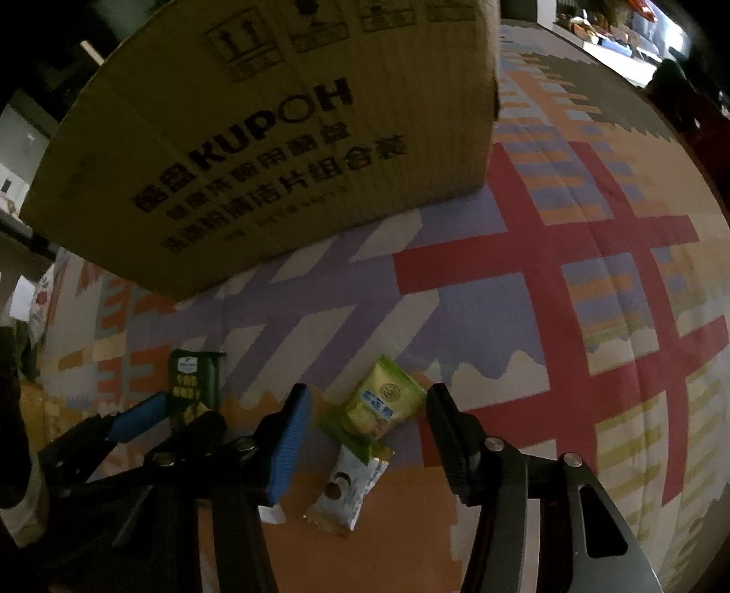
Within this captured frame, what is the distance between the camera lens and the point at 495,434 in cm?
11.5

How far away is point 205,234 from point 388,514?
0.562 feet

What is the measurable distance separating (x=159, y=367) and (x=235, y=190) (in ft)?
0.532

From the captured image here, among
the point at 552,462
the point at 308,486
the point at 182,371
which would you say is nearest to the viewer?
the point at 552,462

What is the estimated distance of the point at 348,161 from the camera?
0.357ft

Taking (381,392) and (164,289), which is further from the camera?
(164,289)

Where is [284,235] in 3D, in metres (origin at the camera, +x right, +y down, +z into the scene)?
(-0.047, -0.044, 0.148)

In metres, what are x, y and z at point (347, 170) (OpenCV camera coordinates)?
(-0.010, -0.064, 0.114)

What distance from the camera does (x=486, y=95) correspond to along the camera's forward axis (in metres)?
0.081

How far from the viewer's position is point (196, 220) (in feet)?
0.370

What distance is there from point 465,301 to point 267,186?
0.359ft

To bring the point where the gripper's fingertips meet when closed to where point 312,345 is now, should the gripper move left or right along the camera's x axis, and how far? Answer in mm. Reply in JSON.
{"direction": "left", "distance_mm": 32}

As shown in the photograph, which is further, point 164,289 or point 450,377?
point 164,289

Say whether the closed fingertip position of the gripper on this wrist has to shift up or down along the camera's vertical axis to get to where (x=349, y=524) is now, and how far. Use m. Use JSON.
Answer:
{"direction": "down", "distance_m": 0.068}

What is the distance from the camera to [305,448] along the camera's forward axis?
13.5 centimetres

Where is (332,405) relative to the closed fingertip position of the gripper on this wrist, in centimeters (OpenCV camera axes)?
(-2.0, 1.0, 0.8)

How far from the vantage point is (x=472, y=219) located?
5.79 inches

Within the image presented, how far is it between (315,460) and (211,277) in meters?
0.132

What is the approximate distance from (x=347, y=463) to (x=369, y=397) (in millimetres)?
35

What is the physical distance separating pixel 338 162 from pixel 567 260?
0.428 ft

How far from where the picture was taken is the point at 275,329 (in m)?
0.158

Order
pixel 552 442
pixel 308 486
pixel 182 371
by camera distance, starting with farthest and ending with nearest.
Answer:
pixel 182 371 → pixel 308 486 → pixel 552 442

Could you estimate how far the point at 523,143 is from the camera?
0.154m

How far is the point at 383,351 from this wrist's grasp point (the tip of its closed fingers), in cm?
2.2

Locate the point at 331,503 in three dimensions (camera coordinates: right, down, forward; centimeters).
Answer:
(-1.9, 9.3, 11.5)

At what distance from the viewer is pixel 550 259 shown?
130 mm

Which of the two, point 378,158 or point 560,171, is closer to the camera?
point 378,158
